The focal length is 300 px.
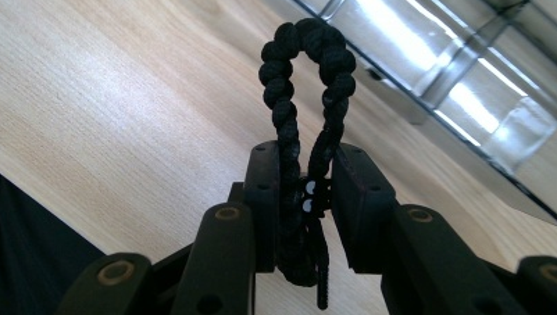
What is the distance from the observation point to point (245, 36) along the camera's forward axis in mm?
144

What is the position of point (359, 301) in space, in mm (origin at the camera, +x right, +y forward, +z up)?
(43, 161, -78)

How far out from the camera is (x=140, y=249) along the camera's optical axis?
15.9 cm

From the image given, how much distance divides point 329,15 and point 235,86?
0.056 meters

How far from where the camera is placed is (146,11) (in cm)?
14.4

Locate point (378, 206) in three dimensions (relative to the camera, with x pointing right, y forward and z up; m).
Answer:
(0.025, 0.075, -0.012)

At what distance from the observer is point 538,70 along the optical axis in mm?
141

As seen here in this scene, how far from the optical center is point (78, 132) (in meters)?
0.152

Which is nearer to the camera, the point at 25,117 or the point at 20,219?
the point at 25,117

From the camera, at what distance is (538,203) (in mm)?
149

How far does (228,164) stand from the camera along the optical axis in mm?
152

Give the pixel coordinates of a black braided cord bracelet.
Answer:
(303, 67)

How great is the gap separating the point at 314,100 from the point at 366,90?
0.025m

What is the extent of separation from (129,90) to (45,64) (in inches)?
1.73

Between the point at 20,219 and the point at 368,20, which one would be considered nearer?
the point at 368,20

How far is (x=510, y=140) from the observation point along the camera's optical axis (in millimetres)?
146

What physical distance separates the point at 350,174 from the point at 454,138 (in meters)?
0.093
